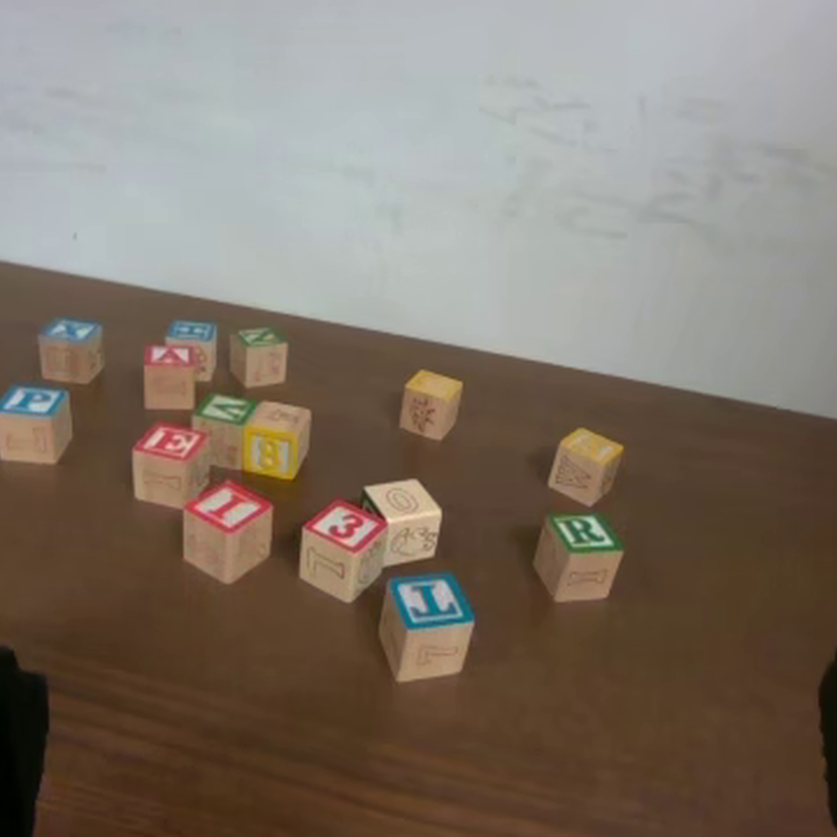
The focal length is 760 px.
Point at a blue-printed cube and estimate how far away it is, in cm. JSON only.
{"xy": [36, 415], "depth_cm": 39.6}
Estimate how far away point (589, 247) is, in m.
0.58
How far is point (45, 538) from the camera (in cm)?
36.0
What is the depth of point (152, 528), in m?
0.38
